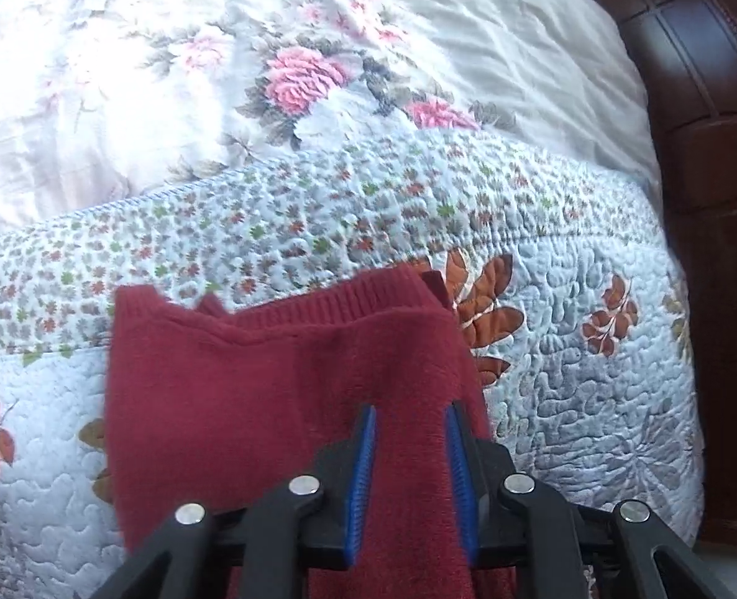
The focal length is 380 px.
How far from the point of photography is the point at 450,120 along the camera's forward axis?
0.499 metres

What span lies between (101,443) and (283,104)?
460 millimetres

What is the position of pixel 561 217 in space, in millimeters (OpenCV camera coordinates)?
(177, -78, 316)

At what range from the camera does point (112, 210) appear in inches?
12.84

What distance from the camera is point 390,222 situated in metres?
0.298

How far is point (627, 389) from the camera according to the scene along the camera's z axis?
12.81 inches

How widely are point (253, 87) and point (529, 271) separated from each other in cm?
45.5

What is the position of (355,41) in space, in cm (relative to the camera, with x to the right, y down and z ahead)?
(-3.2, -40.3, 49.9)

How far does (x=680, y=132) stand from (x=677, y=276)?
45.3 cm

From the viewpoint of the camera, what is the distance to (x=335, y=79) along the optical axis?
1.601 feet

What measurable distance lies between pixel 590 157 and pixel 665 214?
0.969 ft

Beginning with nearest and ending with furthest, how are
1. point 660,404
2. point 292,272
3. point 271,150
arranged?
1. point 292,272
2. point 660,404
3. point 271,150

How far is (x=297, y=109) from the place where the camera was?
474 mm

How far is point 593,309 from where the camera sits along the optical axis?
321mm

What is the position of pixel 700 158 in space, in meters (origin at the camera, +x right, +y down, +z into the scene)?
(0.689, -0.315, 0.537)

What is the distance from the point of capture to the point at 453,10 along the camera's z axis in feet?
1.758

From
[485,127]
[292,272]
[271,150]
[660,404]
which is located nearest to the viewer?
[292,272]

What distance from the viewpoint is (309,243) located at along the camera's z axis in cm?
30.3

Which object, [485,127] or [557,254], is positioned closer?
[557,254]

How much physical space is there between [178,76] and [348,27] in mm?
278

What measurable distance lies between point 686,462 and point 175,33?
1.039m

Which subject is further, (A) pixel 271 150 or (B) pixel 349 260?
(A) pixel 271 150

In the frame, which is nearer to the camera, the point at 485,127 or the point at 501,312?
the point at 501,312
